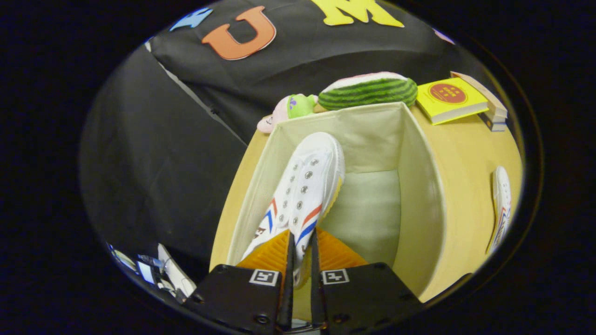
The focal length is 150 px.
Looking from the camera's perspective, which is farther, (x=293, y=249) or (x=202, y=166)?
(x=202, y=166)

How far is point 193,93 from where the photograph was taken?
0.55 metres

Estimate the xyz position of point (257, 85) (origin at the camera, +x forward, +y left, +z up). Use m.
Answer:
(0.546, 0.201, 0.428)

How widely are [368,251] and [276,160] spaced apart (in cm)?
23.1

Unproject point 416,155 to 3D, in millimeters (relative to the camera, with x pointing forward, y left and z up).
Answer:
(143, -139, 19)

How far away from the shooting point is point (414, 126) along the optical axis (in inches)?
5.16

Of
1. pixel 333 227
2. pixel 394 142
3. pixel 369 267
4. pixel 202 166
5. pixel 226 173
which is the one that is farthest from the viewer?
pixel 226 173

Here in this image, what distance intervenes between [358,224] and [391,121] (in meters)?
0.20

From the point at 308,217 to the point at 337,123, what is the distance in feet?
0.52

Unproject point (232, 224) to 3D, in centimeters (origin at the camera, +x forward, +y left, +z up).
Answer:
(34.8, 19.0, -17.1)

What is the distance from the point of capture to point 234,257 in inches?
5.31

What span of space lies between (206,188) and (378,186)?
29.57 inches

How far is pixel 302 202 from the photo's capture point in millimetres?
132

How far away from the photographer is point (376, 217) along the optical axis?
0.722ft

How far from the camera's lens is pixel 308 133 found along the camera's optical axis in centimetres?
24.1

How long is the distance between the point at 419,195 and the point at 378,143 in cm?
11.9

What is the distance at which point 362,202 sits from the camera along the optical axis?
0.25m

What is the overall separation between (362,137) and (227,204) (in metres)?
0.41

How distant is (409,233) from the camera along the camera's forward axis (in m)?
0.14

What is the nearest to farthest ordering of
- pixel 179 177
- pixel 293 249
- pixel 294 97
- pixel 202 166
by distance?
pixel 293 249 < pixel 294 97 < pixel 179 177 < pixel 202 166

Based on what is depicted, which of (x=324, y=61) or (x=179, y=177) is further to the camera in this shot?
(x=179, y=177)

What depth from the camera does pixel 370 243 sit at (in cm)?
19.8

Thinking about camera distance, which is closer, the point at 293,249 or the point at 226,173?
the point at 293,249
